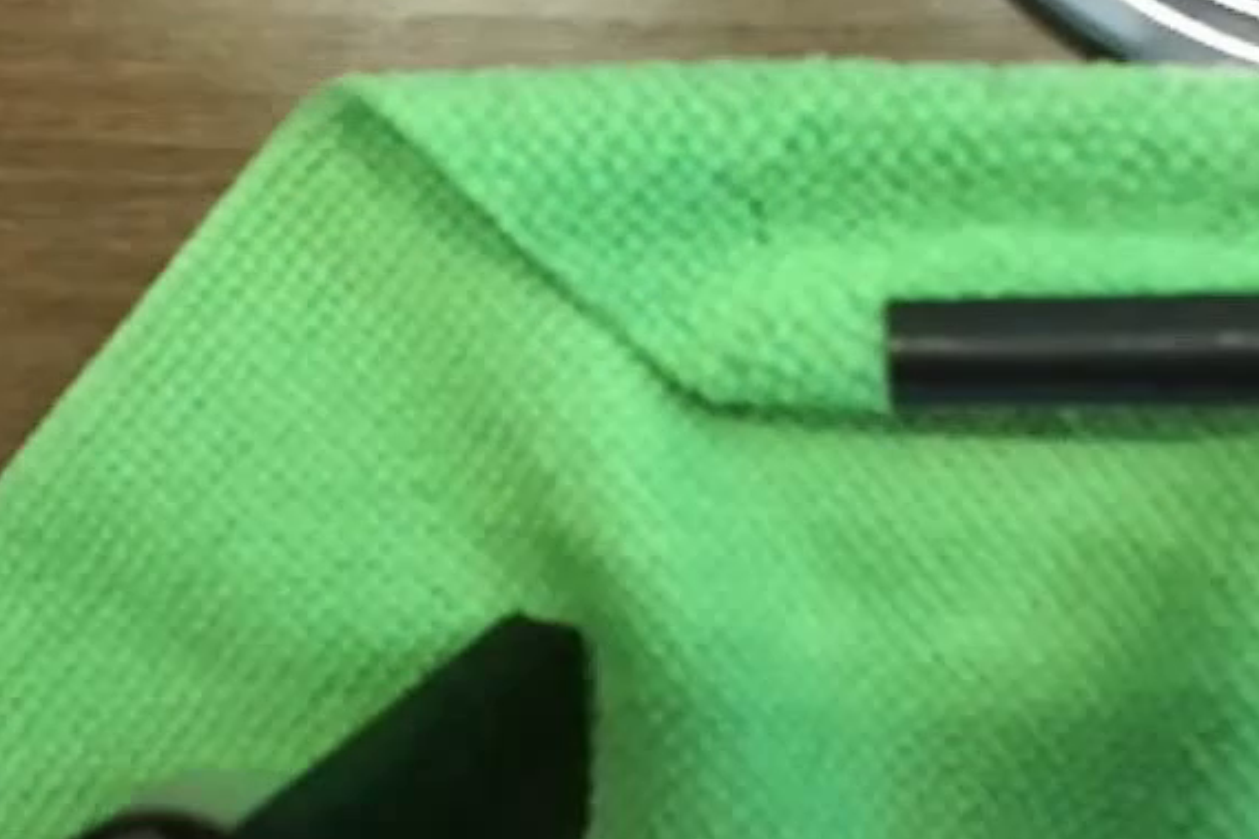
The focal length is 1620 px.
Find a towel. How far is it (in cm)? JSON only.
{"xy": [751, 574], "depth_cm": 15.4}
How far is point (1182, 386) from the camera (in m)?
0.14
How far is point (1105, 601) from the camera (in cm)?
15.2
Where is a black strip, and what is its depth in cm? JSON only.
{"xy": [1226, 353], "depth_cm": 14.3}
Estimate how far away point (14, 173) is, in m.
0.17
